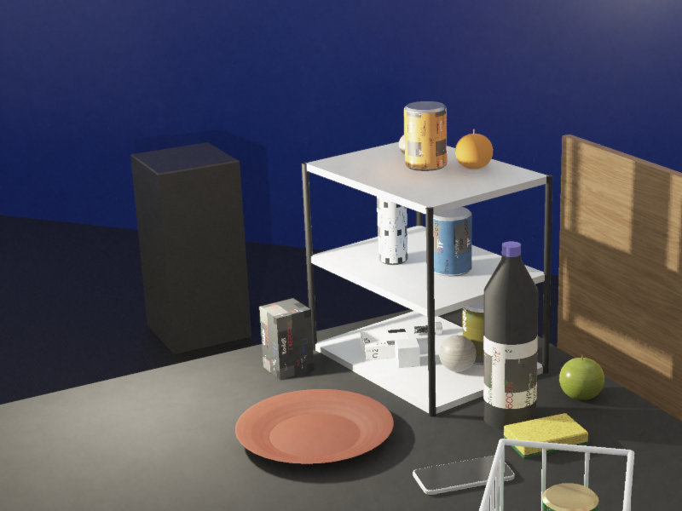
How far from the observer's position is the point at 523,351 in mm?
2020

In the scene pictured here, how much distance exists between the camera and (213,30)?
484.1 centimetres

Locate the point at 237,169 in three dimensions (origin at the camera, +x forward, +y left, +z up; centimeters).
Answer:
(397.5, 33.0, 27.3)

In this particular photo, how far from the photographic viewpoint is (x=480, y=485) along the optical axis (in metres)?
1.900

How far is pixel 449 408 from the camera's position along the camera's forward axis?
2.147 meters

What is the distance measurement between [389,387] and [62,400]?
1.917ft

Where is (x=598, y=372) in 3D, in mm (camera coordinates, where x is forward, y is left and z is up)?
(2131, -440, -200)

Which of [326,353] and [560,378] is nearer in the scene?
[560,378]

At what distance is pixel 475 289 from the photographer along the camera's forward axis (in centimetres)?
214.3

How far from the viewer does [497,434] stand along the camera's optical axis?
205.4cm

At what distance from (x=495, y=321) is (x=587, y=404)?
0.265 metres

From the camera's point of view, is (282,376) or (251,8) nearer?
(282,376)

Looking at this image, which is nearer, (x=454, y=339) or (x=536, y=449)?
(x=536, y=449)

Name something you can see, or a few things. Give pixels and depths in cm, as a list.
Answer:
- block (407, 353): 227.0 cm
- sponge (546, 433): 200.1 cm

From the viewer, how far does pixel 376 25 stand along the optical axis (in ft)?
14.992

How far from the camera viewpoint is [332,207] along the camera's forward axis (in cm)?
489.3

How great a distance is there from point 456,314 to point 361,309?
1848 millimetres

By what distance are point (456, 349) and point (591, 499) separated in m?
0.604
